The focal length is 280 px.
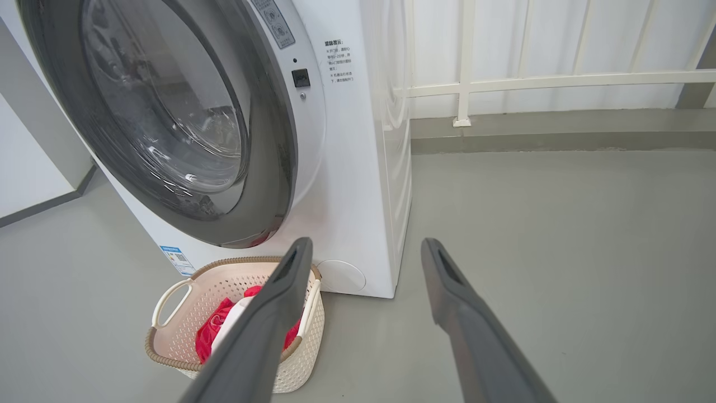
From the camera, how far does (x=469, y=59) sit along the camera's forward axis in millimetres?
1092

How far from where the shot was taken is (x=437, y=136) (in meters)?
1.185

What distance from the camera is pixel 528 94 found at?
1226mm

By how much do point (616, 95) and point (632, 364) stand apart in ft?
3.996

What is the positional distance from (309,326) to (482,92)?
1305mm

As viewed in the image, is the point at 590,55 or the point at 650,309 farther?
the point at 590,55

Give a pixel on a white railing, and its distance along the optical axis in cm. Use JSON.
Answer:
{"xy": [531, 84], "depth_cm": 111.3}

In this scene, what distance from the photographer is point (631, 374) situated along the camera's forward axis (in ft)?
1.456

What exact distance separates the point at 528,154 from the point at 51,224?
2.168 metres

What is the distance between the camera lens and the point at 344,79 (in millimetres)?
349

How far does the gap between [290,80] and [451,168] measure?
0.848 m

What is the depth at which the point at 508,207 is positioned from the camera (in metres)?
0.847

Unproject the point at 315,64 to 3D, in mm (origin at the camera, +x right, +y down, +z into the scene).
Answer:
(-55, -207, 357)

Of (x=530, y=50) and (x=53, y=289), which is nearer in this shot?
(x=53, y=289)

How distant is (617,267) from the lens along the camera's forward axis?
0.615 m

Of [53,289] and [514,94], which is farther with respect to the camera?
[514,94]

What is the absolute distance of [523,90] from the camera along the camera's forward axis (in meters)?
1.228

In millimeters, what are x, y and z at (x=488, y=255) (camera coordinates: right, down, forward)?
(336, 82, 705)
